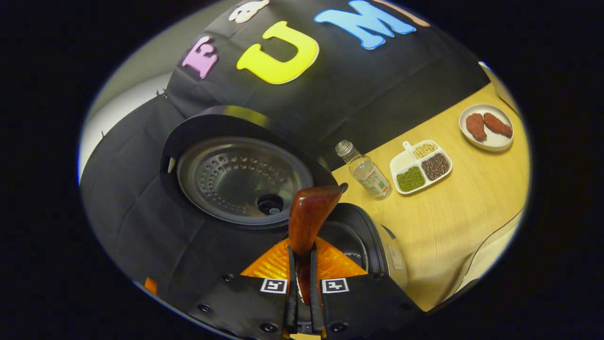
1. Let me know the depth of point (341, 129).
about 60.7 cm
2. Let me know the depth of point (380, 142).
about 59.5 cm
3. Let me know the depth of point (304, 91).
about 54.1 cm
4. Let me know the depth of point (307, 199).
about 8.8 cm
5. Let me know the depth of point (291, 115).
about 62.2 cm
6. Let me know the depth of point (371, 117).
about 53.9 cm
